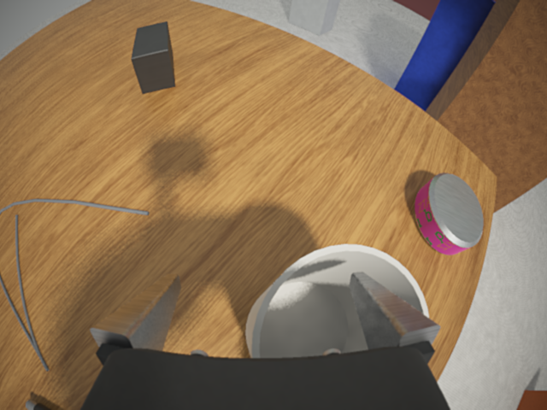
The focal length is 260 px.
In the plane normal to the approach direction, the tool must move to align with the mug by 4.8 cm to the right and 6.5 cm down.
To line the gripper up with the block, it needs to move 12.6 cm to the left.
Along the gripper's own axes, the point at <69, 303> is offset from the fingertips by 17.3 cm to the left, 6.9 cm down and 3.5 cm forward.
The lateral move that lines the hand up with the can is 17.9 cm to the right.
